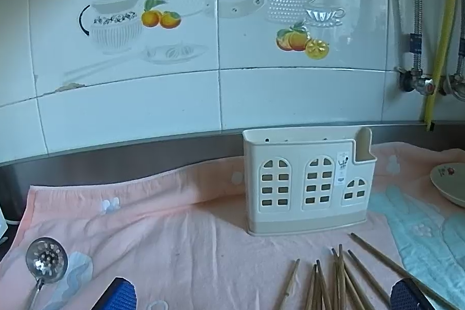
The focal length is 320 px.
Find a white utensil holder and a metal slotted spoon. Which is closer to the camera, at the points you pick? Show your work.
White utensil holder: at (309, 179), depth ≈ 43.0 cm
Metal slotted spoon: at (47, 260), depth ≈ 35.1 cm
Compare the depths: 35.1 < 43.0
Closer: metal slotted spoon
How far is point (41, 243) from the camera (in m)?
0.352
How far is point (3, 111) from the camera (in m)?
0.414
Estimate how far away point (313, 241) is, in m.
0.446
